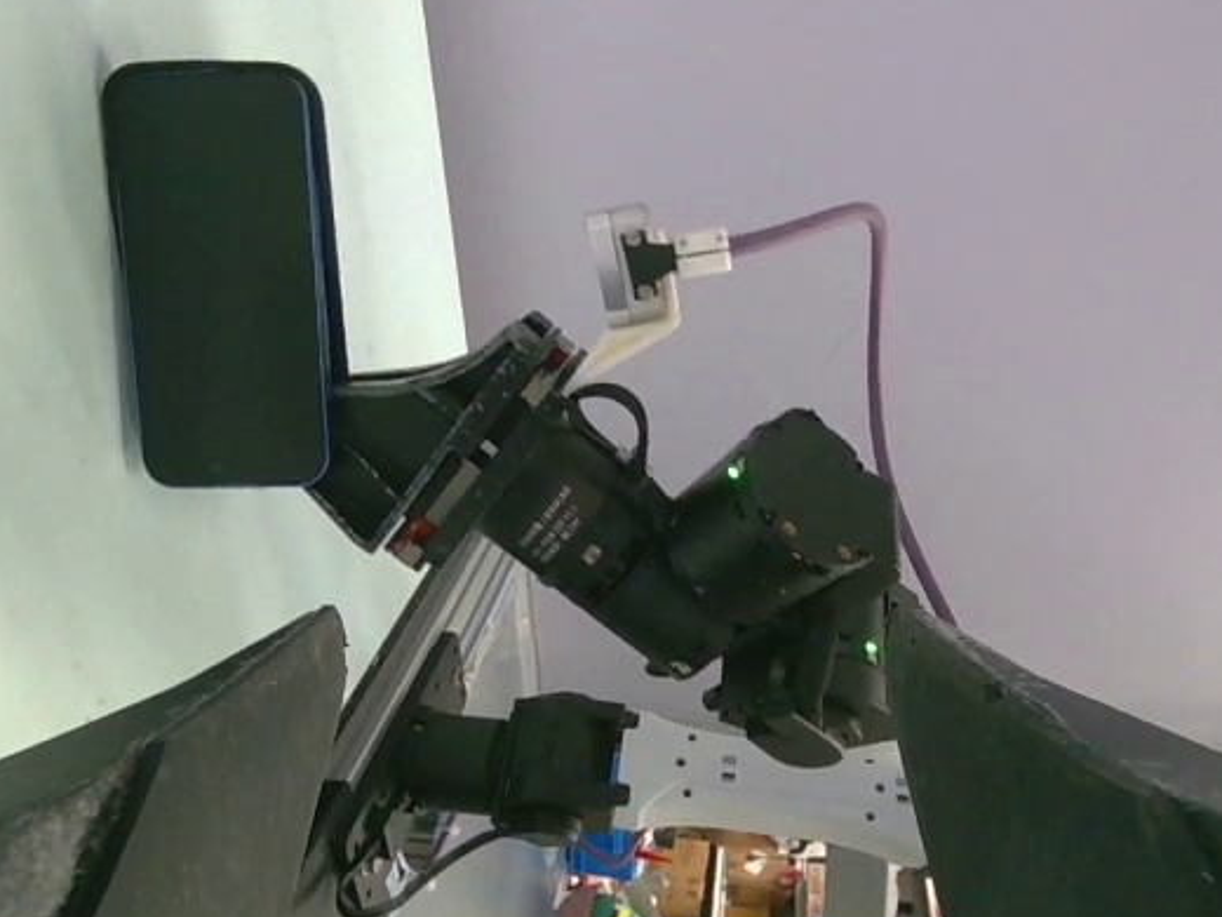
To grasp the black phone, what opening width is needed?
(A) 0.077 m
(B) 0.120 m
(A) 0.077 m
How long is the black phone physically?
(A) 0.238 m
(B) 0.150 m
(B) 0.150 m
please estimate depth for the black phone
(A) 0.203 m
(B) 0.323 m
(B) 0.323 m
